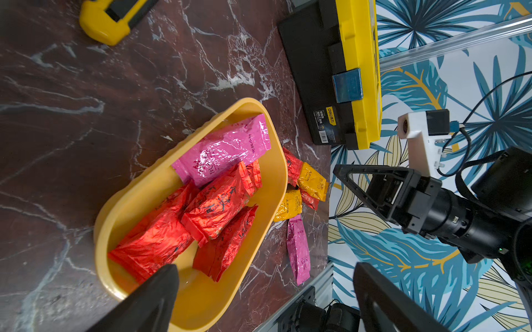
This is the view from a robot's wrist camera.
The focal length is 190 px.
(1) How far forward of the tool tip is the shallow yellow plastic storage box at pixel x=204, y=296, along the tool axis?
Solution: approx. 0.065 m
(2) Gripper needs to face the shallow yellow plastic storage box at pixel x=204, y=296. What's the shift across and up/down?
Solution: left by 0.071 m, then down by 0.136 m
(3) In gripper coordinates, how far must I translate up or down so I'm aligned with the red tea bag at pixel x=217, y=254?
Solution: down by 0.107 m
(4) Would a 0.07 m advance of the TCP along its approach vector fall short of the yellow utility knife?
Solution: yes
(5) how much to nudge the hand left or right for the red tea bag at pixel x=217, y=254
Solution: left by 0.059 m
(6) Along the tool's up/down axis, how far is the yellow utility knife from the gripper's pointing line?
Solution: up by 0.123 m
